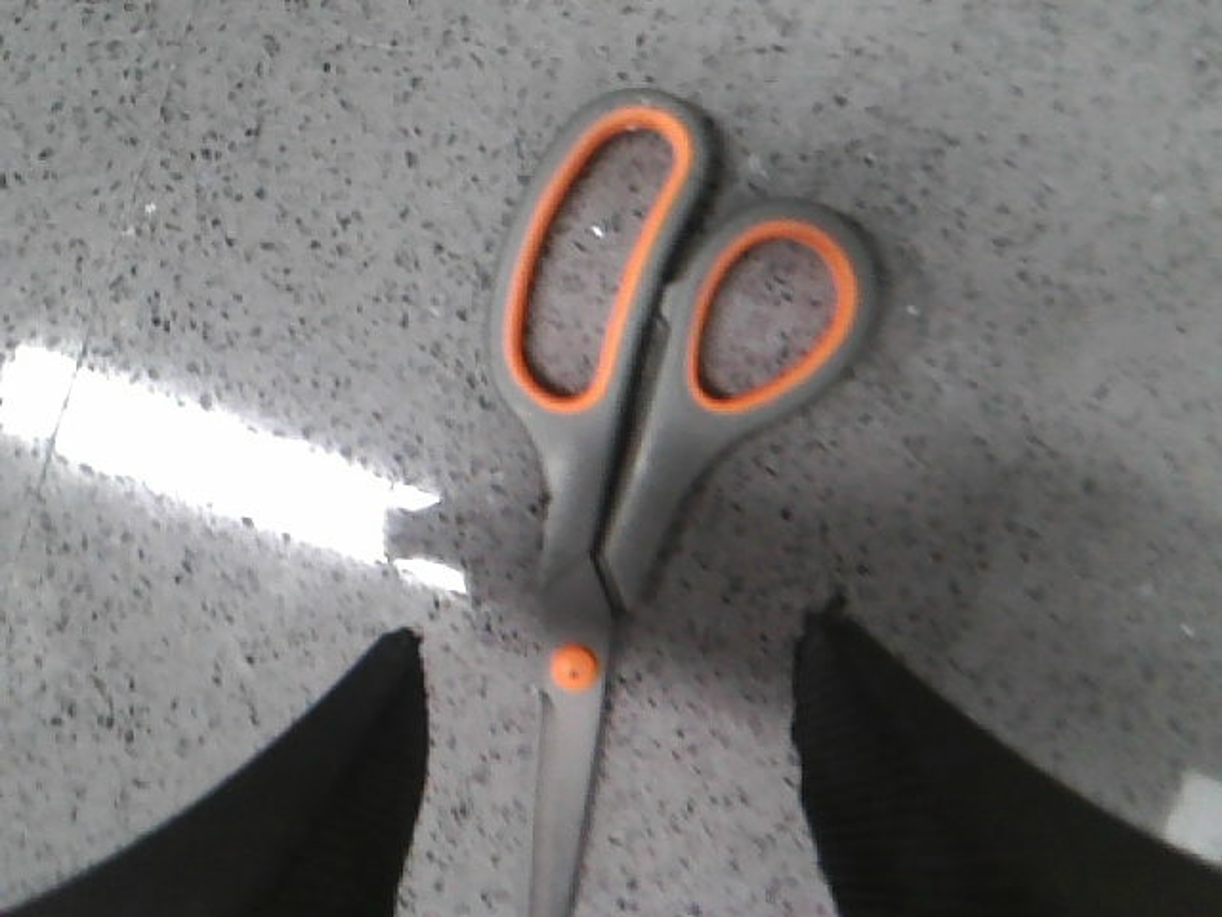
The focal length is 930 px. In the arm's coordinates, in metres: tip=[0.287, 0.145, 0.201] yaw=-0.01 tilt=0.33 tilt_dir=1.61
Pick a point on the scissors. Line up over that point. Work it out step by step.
Scissors: at (625, 444)
Spot straight below the gripper: (626, 576)
Error right in the picture ~ 0.001 m
Error up in the picture ~ 0.029 m
Picture right, in the arm's axes = (cos(yaw), sin(yaw)) = (cos(-0.01), sin(-0.01)) = (1.000, -0.010)
Picture up, in the arm's axes = (-sin(yaw), cos(yaw)) = (0.010, 1.000)
Move = error right * picture right + error up * picture up = 0.001 * (1.000, -0.010) + 0.029 * (0.010, 1.000) = (0.001, 0.029) m
Target = tip + move = (0.287, 0.145) + (0.001, 0.029) = (0.288, 0.174) m
Distance to move = sqrt(0.001**2 + 0.029**2) = 0.029 m
Already lined up (within 0.02 m)? 0.029 >= 0.02, so no
